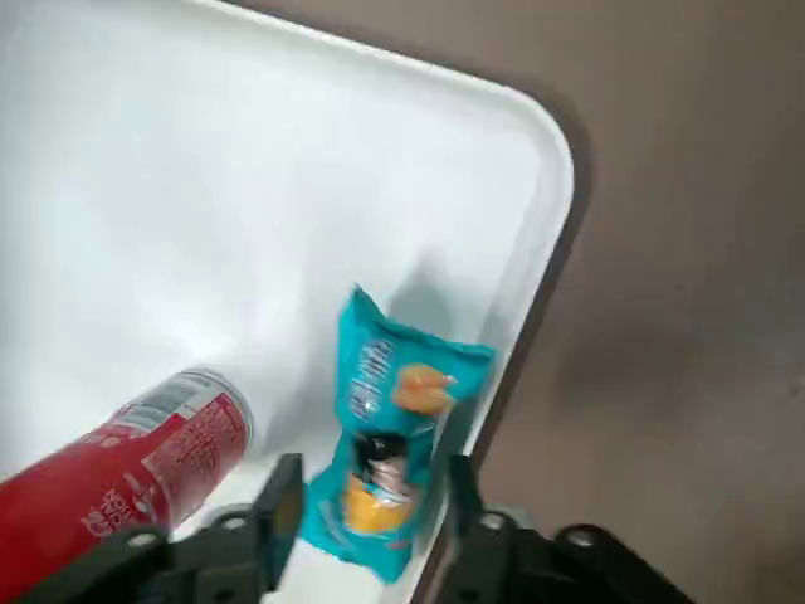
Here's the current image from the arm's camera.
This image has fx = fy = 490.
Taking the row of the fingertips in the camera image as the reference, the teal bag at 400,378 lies above it.
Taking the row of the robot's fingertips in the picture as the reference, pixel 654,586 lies below it.
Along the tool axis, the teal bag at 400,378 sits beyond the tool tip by 1.4 cm.
